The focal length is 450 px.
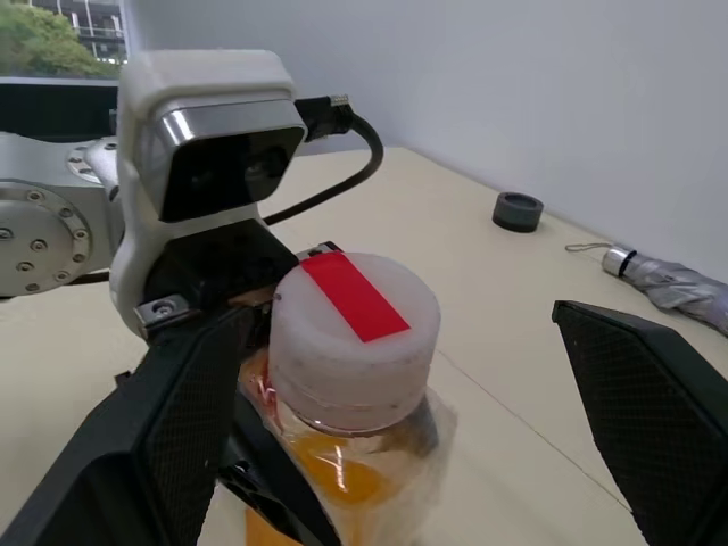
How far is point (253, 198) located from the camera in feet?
0.508

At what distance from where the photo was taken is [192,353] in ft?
0.239

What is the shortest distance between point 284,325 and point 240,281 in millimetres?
51

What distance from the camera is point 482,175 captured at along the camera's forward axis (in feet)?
2.611

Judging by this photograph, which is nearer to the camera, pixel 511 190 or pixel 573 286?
pixel 573 286

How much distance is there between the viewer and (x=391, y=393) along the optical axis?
10.1cm

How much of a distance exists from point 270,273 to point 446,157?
29.81 inches

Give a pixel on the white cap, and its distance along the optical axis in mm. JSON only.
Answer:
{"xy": [330, 358], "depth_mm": 94}

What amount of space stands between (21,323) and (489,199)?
644 millimetres

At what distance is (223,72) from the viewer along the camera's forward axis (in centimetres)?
11.8

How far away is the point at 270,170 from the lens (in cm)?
14.1

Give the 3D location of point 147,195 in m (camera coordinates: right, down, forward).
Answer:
(-0.064, -0.024, 0.135)

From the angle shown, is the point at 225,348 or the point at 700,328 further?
the point at 700,328

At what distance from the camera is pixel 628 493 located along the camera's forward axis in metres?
0.077

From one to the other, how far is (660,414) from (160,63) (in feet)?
0.420

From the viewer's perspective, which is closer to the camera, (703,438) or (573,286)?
(703,438)

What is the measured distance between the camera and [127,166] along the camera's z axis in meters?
0.131

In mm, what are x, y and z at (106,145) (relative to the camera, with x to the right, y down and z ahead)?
(-113, -57, 199)
